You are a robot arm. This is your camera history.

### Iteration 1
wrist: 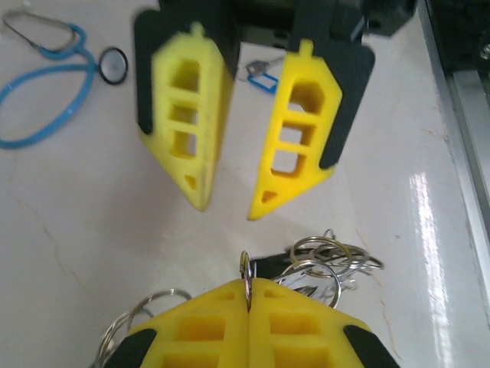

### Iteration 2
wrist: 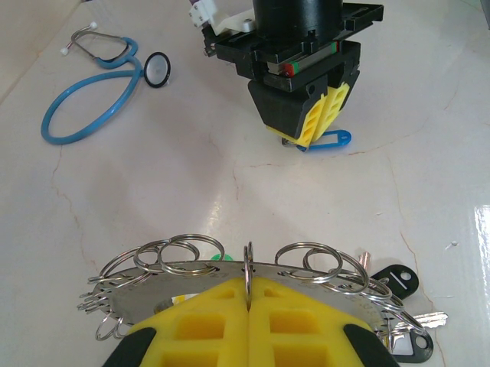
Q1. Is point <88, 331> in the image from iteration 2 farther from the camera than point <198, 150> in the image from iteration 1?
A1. yes

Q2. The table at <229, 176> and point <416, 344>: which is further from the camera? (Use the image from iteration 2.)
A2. table at <229, 176>

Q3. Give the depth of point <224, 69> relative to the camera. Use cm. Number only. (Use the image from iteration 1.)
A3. 11.0

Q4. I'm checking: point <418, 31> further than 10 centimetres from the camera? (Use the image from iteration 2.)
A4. yes

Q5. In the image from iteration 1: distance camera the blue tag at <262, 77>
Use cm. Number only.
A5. 34.2

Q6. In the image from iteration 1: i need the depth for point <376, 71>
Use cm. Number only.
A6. 31.6

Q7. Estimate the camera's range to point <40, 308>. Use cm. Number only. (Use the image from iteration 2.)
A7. 27.3

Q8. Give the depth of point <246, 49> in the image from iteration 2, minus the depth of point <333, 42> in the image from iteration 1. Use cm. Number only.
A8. 9.9

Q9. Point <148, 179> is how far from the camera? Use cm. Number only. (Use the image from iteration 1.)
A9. 31.6

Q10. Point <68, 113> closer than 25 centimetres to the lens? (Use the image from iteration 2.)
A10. no

